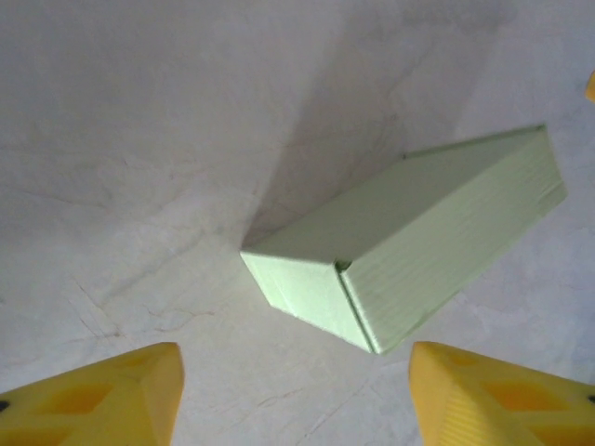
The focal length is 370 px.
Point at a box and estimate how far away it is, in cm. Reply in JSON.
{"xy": [364, 268], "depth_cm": 13.7}
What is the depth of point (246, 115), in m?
0.223
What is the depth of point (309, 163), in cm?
24.3
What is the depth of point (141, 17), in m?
0.196
